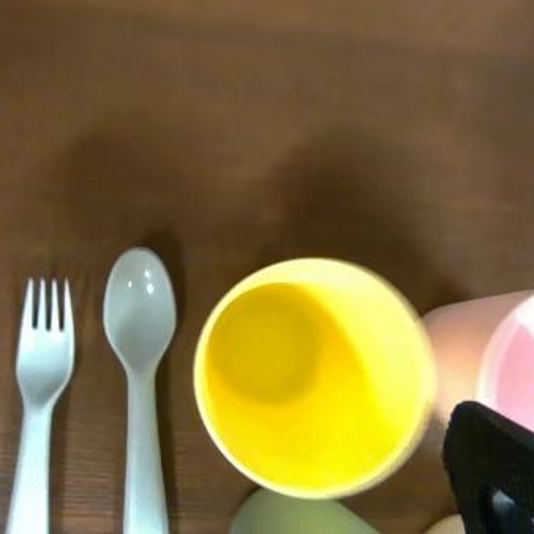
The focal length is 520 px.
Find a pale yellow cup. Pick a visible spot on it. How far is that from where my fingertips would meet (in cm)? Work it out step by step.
Where the fingertips would meet: pixel (209, 433), depth ≈ 9.5 cm
Pale yellow cup: pixel (315, 375), depth ≈ 24.3 cm
Ahead = object depth - fingertip depth = 24.3 - 9.5 = 14.8 cm
Right of the fingertips ≈ 4.9 cm
Down from the fingertips ≈ 2.5 cm
Total distance = √(ahead² + right² + down²) = √(14.8² + 4.9² + 2.5²) = 15.8 cm
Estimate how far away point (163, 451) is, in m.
0.24
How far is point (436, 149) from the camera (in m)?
0.27
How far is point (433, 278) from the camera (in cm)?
25.9
